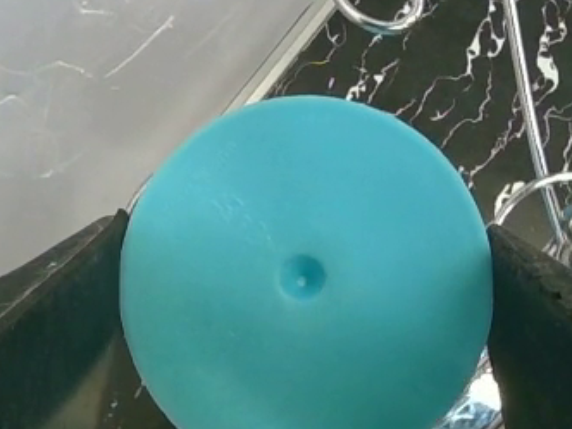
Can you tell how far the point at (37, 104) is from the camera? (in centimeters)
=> 35.5 cm or so.
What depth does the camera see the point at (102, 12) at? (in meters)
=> Its depth is about 0.350 m.
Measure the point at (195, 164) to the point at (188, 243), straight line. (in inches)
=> Looks like 0.7 in.
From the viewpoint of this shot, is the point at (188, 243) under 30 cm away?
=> yes
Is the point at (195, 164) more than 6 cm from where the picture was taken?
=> yes
